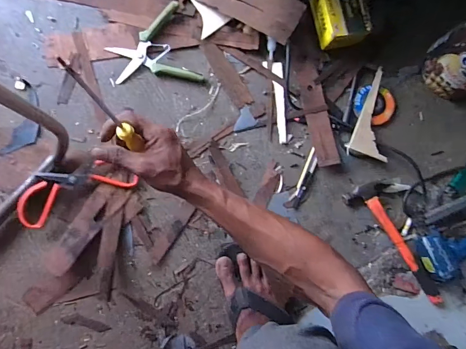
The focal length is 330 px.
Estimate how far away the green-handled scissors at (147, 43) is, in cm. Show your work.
Edges: (114, 82), (207, 82)
Actual span across the line of sight ~ 17.3 cm
Span in the image = 207 - 114 = 93 px
Depth = focal length * actual span / span in the image = 330 * 17.3 / 93 = 61.4 cm
